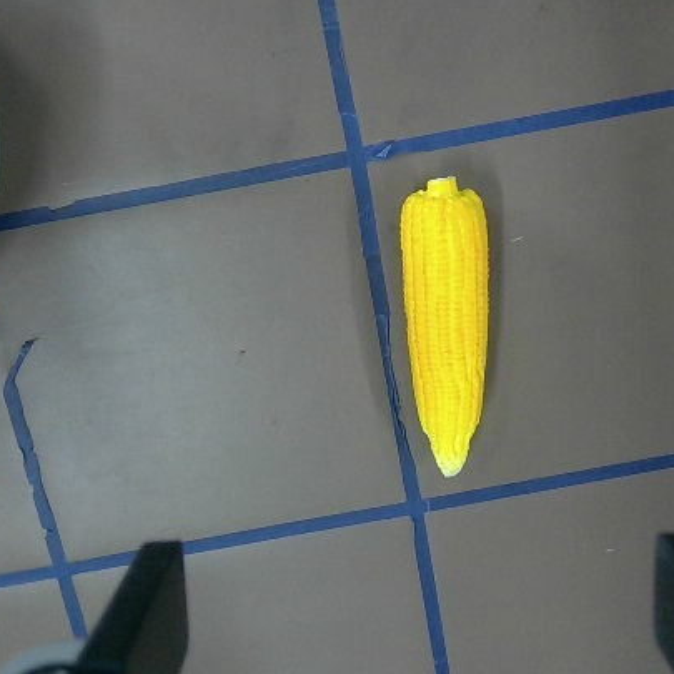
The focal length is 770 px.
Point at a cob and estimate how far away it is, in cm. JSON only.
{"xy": [445, 223], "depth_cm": 44.0}
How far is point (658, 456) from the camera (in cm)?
52.3
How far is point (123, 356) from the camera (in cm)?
49.5
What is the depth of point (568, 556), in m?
0.537
